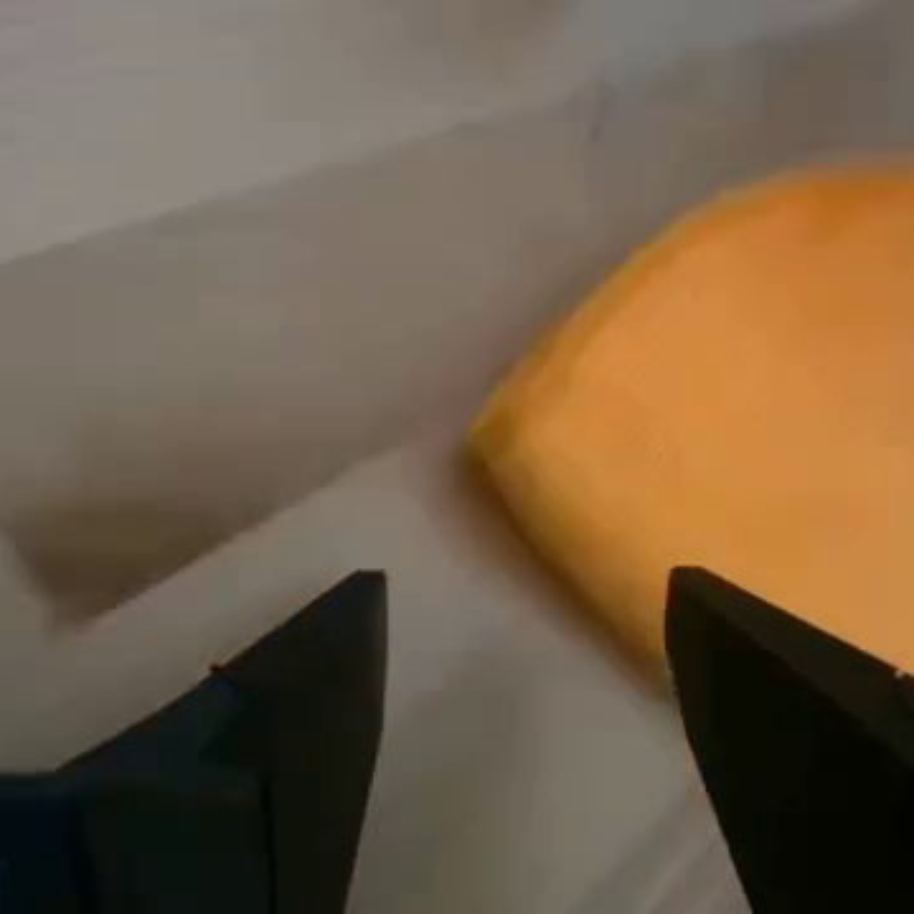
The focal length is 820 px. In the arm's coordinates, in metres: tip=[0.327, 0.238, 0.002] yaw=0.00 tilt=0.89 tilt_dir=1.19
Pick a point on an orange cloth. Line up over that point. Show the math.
Orange cloth: at (834, 415)
Where the gripper would land: (481, 622)
Error right in the image ≈ 0.078 m
Error up in the image ≈ 0.050 m
Image right, in the arm's axes = (cos(yaw), sin(yaw)) = (cos(0.00), sin(0.00)) = (1.000, 0.000)
Image up, in the arm's axes = (-sin(yaw), cos(yaw)) = (0.000, 1.000)
Move = error right × image right + error up × image up = 0.078 × (1.000, 0.000) + 0.050 × (0.000, 1.000) = (0.078, 0.050) m
Goal = tip + move = (0.327, 0.238) + (0.078, 0.050) = (0.405, 0.288) m
Length of the move = √(0.078² + 0.050²) = 0.093 m
Lined up to begin with (within 0.02 m)? 0.093 ≥ 0.02, so no
